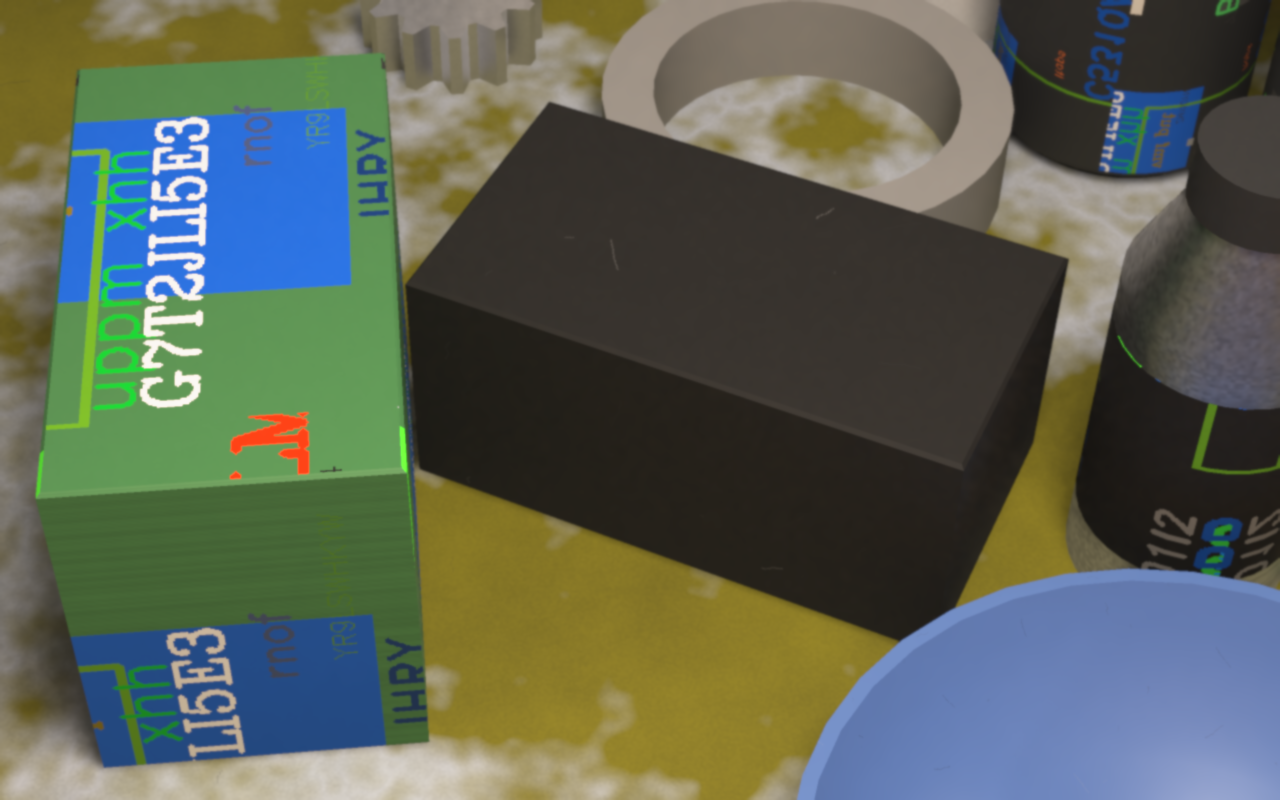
Prompt: Determine the distance from the spot at pixel x=655, y=276 to the box near x=234, y=414. Give it in millimeters. A rough figure will do. Number only.
Response: 102

Prompt: Is the box near x=234, y=414 more distant from the camera than 660 mm?
Response: No

Prompt: distance camera the spot at pixel x=804, y=245
Give it in millimeters. A rough figure will do. Number only.
Response: 489

Prompt: Give the depth of the spot at pixel x=655, y=276 relative to the camera. Give it in millimeters. A rough figure will do. Number only.
Response: 482

Prompt: How far is the spot at pixel x=899, y=680 from me, looking through this camera? Give it in millimeters. A rough figure will do. Number only.
Response: 440

